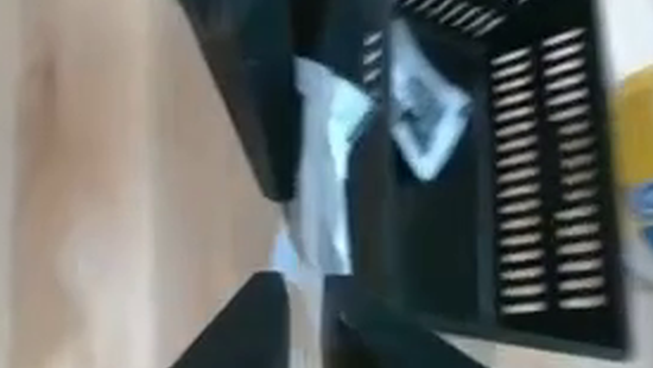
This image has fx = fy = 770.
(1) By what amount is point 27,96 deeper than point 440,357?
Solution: 0.150 meters.
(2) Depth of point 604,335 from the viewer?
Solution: 0.288 meters.
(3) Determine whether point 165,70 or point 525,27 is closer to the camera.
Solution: Point 165,70.
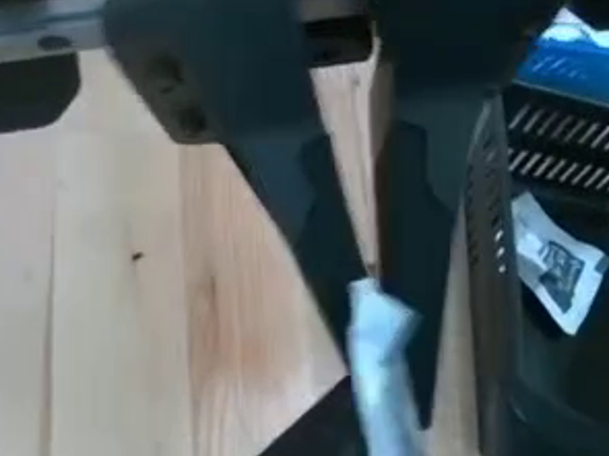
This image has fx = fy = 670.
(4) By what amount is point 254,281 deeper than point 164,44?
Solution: 0.155 meters.
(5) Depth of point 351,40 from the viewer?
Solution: 0.109 meters.
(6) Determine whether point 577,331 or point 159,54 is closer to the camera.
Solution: Point 159,54.
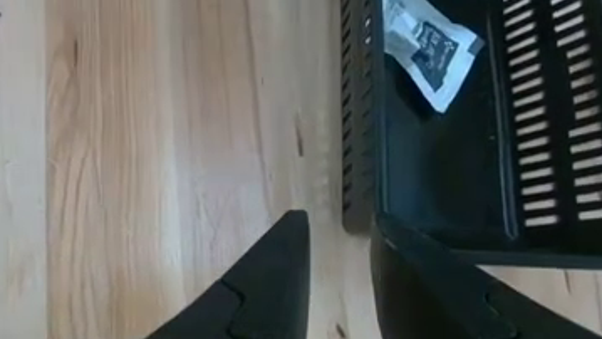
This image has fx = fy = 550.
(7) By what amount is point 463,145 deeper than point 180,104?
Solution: 0.044 meters.
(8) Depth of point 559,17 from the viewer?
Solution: 0.238 meters.
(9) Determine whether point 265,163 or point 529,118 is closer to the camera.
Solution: Point 265,163.
